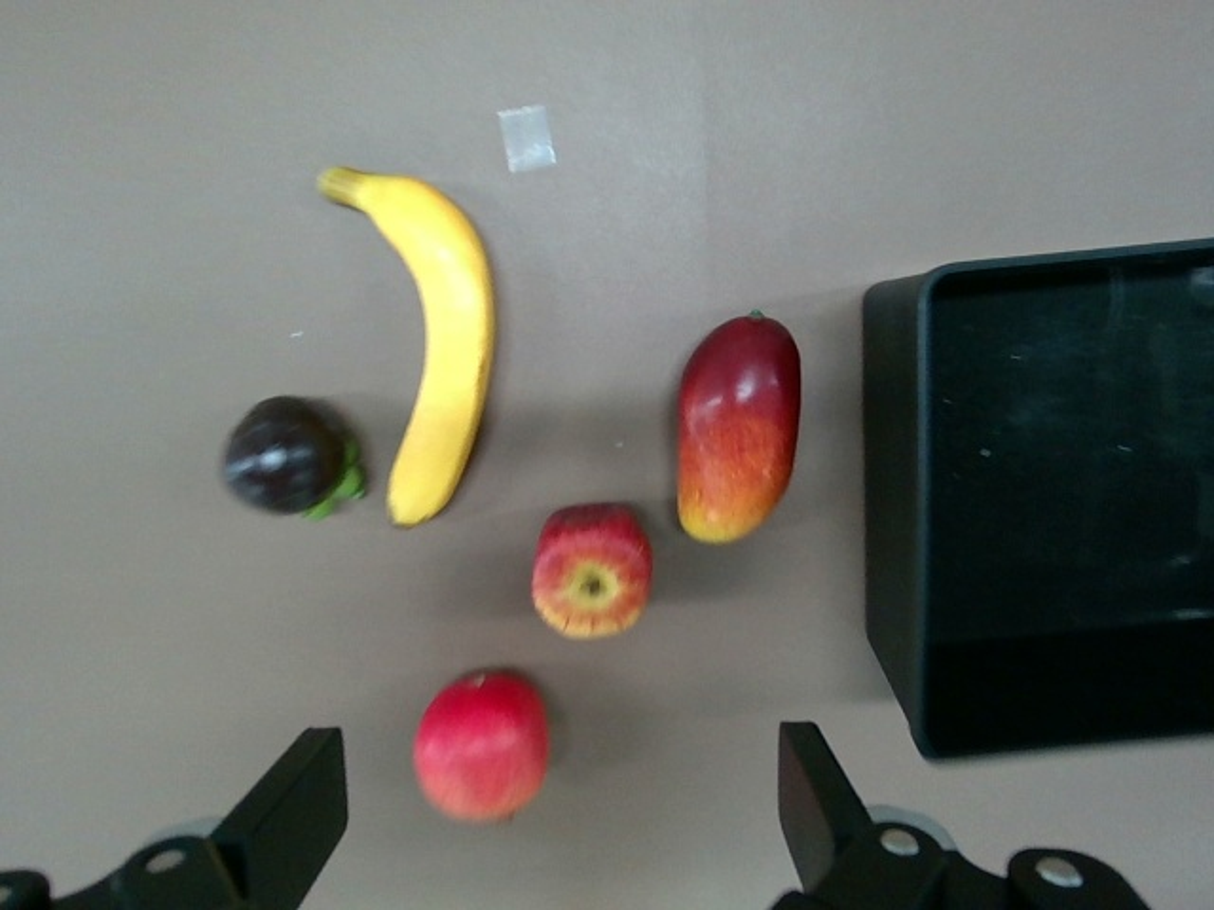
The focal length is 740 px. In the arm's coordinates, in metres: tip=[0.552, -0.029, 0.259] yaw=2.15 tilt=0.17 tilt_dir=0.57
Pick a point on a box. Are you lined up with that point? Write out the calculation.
Box: at (1038, 387)
Where the gripper would land: (594, 453)
Error right in the image ≈ 0.253 m
Error up in the image ≈ 0.032 m
Image right, in the arm's axes = (cos(yaw), sin(yaw)) = (cos(2.15), sin(2.15)) = (-0.547, 0.837)
Image up, in the arm's axes = (-sin(yaw), cos(yaw)) = (-0.837, -0.547)
Move = error right × image right + error up × image up = 0.253 × (-0.547, 0.837) + 0.032 × (-0.837, -0.547) = (-0.165, 0.194) m
Target = tip + move = (0.552, -0.029) + (-0.165, 0.194) = (0.387, 0.165) m
Length of the move = √((-0.165)² + 0.194²) = 0.255 m
Lined up (within 0.02 m)? 0.255 ≥ 0.02, so no
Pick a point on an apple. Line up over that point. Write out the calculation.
Apple: at (592, 569)
Where the gripper would land: (594, 453)
Error right in the image ≈ 0.000 m
Error up in the image ≈ -0.046 m
Image right, in the arm's axes = (cos(yaw), sin(yaw)) = (cos(2.15), sin(2.15)) = (-0.547, 0.837)
Image up, in the arm's axes = (-sin(yaw), cos(yaw)) = (-0.837, -0.547)
Move = error right × image right + error up × image up = 0.000 × (-0.547, 0.837) + (-0.046) × (-0.837, -0.547) = (0.039, 0.025) m
Target = tip + move = (0.552, -0.029) + (0.039, 0.025) = (0.591, -0.004) m
Length of the move = √(0.039² + 0.025²) = 0.046 m
Lined up to begin with (within 0.02 m)? 0.046 ≥ 0.02, so no
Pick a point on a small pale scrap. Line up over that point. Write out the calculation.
Small pale scrap: at (524, 124)
Where the gripper would land: (594, 453)
Error right in the image ≈ -0.031 m
Error up in the image ≈ 0.175 m
Image right, in the arm's axes = (cos(yaw), sin(yaw)) = (cos(2.15), sin(2.15)) = (-0.547, 0.837)
Image up, in the arm's axes = (-sin(yaw), cos(yaw)) = (-0.837, -0.547)
Move = error right × image right + error up × image up = -0.031 × (-0.547, 0.837) + 0.175 × (-0.837, -0.547) = (-0.130, -0.122) m
Target = tip + move = (0.552, -0.029) + (-0.130, -0.122) = (0.422, -0.151) m
Length of the move = √((-0.130)² + (-0.122)²) = 0.178 m
Lined up to begin with (within 0.02 m)? 0.178 ≥ 0.02, so no
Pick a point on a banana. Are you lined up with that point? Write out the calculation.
Banana: at (420, 222)
Where the gripper would land: (594, 453)
Error right in the image ≈ -0.081 m
Error up in the image ≈ 0.126 m
Image right, in the arm's axes = (cos(yaw), sin(yaw)) = (cos(2.15), sin(2.15)) = (-0.547, 0.837)
Image up, in the arm's axes = (-sin(yaw), cos(yaw)) = (-0.837, -0.547)
Move = error right × image right + error up × image up = -0.081 × (-0.547, 0.837) + 0.126 × (-0.837, -0.547) = (-0.061, -0.137) m
Target = tip + move = (0.552, -0.029) + (-0.061, -0.137) = (0.491, -0.166) m
Length of the move = √((-0.061)² + (-0.137)²) = 0.150 m
Lined up (within 0.02 m)? 0.150 ≥ 0.02, so no
